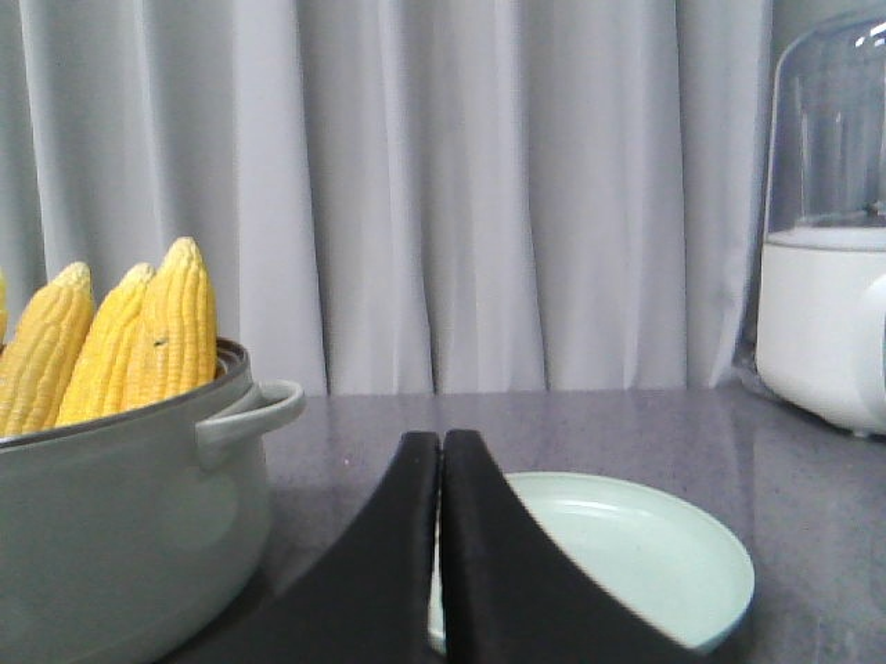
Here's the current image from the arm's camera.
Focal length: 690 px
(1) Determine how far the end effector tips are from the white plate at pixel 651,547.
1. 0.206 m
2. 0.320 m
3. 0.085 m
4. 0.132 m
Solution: 2.
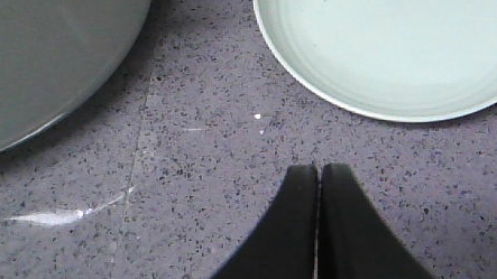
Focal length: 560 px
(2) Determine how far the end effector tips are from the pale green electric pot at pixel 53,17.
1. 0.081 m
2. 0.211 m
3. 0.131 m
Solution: 2.
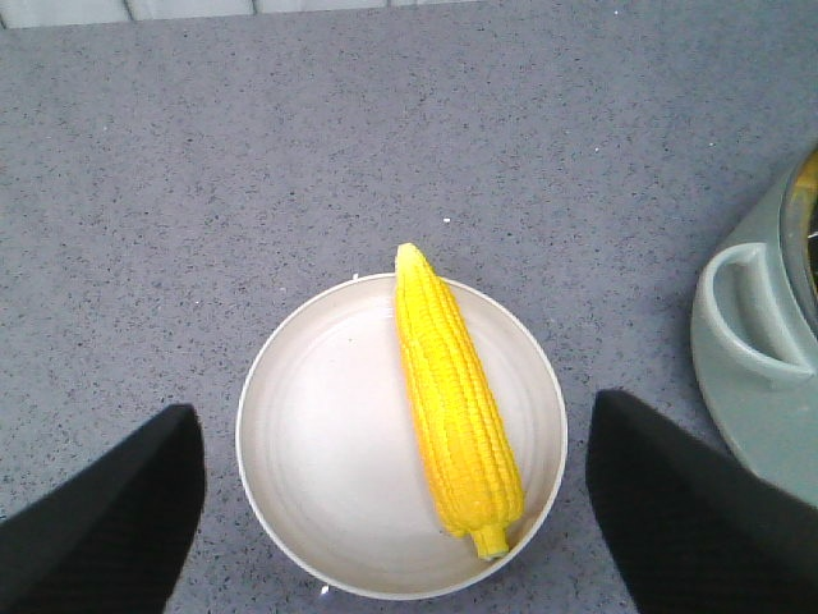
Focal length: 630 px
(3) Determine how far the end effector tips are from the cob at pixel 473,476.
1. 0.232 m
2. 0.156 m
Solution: 1.
